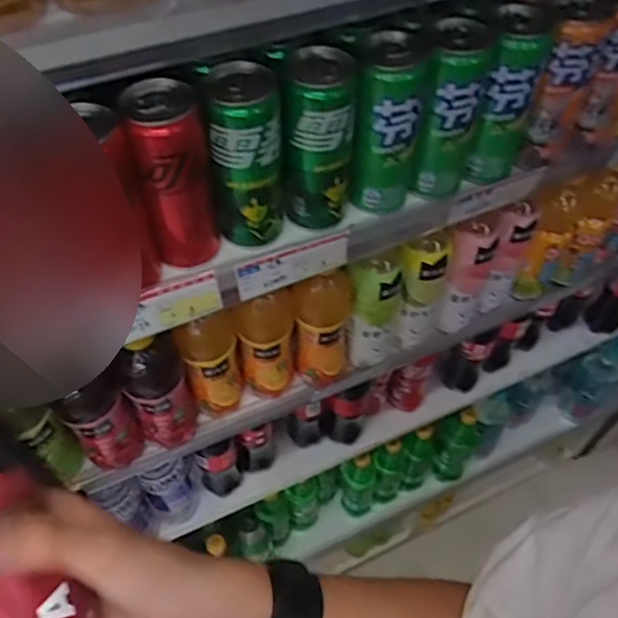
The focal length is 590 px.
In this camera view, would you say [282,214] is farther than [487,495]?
No

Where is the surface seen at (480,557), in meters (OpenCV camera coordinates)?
(0.465, 0.673, 1.595)

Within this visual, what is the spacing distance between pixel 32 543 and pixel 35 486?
55mm

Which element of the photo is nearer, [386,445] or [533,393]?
[386,445]

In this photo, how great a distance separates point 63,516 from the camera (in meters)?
0.31

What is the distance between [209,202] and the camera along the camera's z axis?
0.48 metres

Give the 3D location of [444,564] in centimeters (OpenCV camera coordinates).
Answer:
(36.4, 68.6, 158.1)

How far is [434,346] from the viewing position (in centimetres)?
77.1

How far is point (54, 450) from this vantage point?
59.6 centimetres

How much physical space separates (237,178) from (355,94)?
11.1 centimetres

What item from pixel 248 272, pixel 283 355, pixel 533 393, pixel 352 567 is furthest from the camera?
pixel 352 567

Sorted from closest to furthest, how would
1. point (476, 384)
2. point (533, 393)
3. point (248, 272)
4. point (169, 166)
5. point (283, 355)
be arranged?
1. point (169, 166)
2. point (248, 272)
3. point (283, 355)
4. point (476, 384)
5. point (533, 393)

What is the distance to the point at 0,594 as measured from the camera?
0.27 meters

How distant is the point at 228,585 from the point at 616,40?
500 mm

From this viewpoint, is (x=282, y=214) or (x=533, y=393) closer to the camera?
(x=282, y=214)

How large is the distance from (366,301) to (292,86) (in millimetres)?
261

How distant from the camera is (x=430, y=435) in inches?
41.51

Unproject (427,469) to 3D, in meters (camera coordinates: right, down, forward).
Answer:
(0.237, 0.321, 1.176)

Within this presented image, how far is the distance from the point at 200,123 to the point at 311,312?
26.4 centimetres

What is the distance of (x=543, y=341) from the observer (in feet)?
3.42

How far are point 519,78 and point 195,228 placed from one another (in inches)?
11.41

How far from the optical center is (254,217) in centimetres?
48.7

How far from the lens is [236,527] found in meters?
0.98
